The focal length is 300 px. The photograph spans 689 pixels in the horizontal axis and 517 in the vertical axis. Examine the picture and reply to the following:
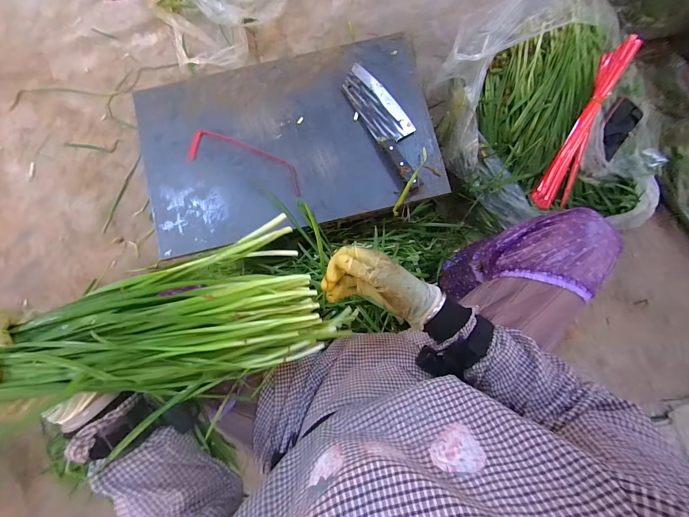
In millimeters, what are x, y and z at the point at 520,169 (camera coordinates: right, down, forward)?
(410, -207, 694)

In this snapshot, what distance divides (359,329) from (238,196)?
1.220 feet

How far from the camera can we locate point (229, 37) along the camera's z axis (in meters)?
0.922

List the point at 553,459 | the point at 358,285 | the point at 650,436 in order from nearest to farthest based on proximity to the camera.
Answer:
the point at 553,459 → the point at 650,436 → the point at 358,285

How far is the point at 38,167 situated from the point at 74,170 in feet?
0.358

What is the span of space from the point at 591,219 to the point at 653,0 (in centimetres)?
92.4

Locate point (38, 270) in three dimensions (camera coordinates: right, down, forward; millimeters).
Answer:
(-902, 35, 873)

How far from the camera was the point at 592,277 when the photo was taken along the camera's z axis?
0.426m

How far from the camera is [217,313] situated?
0.302 meters

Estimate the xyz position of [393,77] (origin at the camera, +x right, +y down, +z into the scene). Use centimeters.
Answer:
(10.3, -38.5, 63.0)

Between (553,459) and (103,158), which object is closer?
(553,459)

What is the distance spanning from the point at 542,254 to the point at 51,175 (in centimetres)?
130.4

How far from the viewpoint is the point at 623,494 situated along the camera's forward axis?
0.186 m

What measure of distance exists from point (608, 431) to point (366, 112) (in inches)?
23.98

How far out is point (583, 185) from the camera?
73.3cm

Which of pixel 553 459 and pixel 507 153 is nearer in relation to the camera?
pixel 553 459

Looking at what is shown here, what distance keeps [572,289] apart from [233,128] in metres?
0.667

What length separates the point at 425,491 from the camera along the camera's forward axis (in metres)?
0.209

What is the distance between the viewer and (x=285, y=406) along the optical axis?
0.439 metres

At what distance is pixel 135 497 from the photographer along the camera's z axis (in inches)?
11.97

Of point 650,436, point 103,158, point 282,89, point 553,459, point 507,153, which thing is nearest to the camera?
point 553,459

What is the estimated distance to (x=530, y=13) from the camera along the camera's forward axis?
0.600 meters

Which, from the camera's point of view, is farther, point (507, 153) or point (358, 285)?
point (507, 153)
